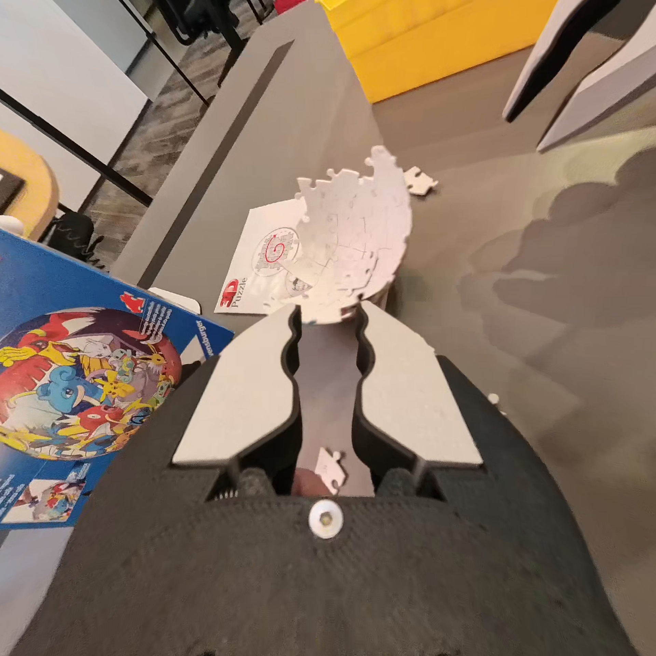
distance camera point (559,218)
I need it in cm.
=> 18.0 centimeters
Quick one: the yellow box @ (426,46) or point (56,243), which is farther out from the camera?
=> point (56,243)
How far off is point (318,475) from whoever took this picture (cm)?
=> 19.6 centimeters
